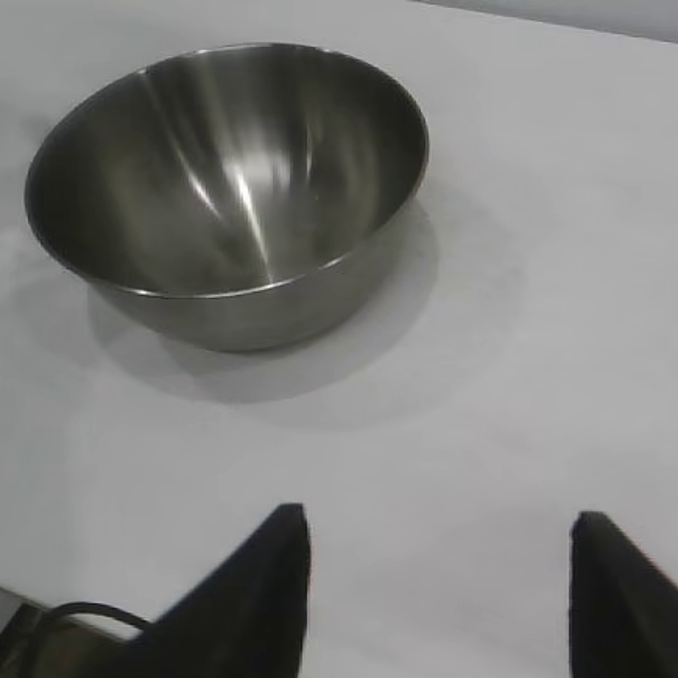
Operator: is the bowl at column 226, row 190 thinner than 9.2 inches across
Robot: Yes
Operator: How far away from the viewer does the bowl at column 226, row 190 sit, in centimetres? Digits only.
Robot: 38.4
